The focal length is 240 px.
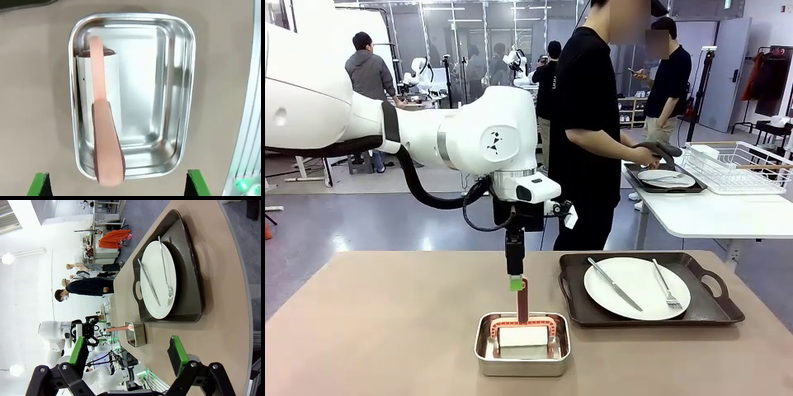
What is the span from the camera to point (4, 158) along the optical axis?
0.301 meters

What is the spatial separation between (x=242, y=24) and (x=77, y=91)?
0.239 m

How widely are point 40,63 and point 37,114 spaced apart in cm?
6.6

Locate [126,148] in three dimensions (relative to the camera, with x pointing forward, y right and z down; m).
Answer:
(0.321, -0.005, 0.068)

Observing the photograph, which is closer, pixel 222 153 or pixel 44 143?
pixel 44 143

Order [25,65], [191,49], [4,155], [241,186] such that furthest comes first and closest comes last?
[241,186], [4,155], [25,65], [191,49]

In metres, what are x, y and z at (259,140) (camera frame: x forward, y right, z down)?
(0.567, 0.341, 0.107)

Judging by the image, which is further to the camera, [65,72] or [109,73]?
[65,72]

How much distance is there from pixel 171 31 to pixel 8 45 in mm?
195

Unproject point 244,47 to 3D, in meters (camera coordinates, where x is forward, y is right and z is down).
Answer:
(0.315, 0.164, -0.073)

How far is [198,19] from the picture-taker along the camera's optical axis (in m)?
0.291

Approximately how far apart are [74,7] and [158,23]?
100 millimetres

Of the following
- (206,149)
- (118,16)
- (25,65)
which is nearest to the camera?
(118,16)

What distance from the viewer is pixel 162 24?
27.6 centimetres

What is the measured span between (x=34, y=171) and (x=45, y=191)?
0.223 m

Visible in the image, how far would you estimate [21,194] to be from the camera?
324 millimetres

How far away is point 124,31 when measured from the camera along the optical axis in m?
0.278

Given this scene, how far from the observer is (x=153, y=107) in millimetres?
317

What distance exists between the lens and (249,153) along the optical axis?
0.572 meters

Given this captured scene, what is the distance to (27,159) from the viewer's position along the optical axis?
1.009ft

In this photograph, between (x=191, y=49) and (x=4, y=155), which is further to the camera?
(x=4, y=155)

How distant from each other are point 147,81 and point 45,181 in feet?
0.674

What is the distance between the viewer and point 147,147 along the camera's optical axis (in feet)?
1.068
